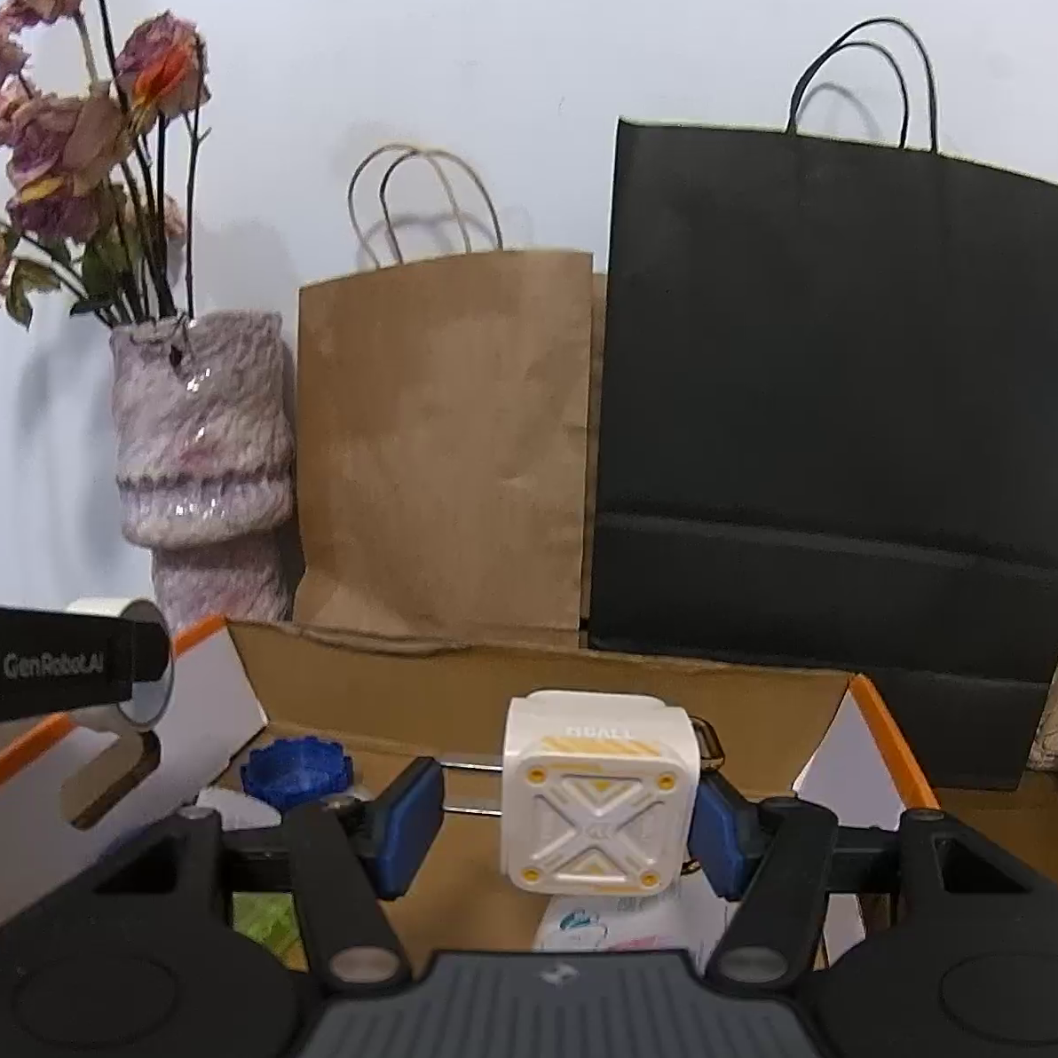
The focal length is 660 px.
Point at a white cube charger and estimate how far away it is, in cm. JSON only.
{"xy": [596, 792], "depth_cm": 12.8}
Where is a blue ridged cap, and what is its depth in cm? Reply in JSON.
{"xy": [295, 769], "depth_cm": 28.2}
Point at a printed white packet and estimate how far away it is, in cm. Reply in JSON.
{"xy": [614, 925], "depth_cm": 17.1}
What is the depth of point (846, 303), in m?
0.258
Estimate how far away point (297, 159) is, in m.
0.382
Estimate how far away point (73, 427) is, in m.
0.514
